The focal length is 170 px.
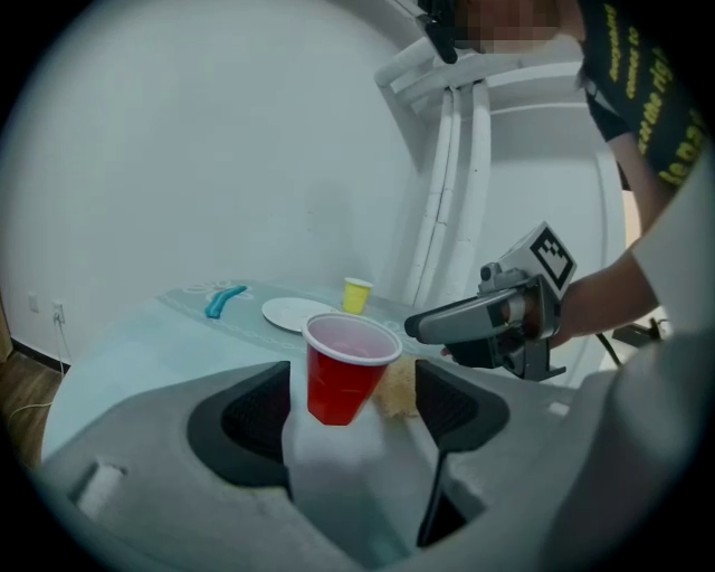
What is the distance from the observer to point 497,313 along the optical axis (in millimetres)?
113

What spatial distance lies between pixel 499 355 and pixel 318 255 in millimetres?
754

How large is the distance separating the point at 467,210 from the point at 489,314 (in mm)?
624

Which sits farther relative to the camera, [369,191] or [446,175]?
[369,191]

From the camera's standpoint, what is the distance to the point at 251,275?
633 millimetres

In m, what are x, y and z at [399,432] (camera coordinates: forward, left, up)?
(0.112, -0.037, -0.131)

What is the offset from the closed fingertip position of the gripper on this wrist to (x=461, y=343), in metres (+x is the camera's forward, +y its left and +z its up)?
(0.033, -0.095, -0.009)

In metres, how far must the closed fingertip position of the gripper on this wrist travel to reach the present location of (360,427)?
0.069

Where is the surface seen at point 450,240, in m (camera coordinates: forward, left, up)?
(0.638, -0.393, 0.165)

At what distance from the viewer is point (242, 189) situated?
0.533 metres

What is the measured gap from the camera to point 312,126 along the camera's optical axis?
1.956ft

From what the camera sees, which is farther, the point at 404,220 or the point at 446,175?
the point at 404,220

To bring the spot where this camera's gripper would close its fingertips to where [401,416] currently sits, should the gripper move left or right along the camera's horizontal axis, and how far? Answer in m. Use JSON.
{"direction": "right", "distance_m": 0.034}

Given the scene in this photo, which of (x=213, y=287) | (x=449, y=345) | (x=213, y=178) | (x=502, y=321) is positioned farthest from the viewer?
(x=213, y=178)

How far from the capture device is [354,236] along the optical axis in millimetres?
873

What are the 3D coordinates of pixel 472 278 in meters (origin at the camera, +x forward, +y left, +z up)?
(0.740, -0.574, 0.008)

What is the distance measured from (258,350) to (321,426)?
4.70 inches

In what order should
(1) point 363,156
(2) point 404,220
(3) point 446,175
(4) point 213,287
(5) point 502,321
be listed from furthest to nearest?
(2) point 404,220, (1) point 363,156, (3) point 446,175, (4) point 213,287, (5) point 502,321

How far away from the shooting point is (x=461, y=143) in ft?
2.506

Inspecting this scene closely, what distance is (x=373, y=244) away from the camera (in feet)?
3.139

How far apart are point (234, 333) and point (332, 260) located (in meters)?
0.664

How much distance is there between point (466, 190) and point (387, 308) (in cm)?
58.0

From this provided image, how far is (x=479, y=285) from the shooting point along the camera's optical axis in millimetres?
192

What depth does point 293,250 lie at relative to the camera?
0.712 meters

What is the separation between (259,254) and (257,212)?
0.553 ft

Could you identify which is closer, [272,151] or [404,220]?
[272,151]

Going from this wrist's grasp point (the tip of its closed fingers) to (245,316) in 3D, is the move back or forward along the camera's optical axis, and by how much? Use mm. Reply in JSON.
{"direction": "forward", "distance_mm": 137}
